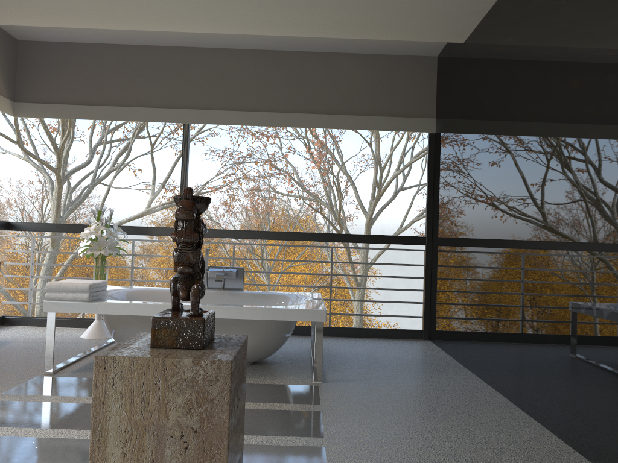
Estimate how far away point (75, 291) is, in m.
3.741
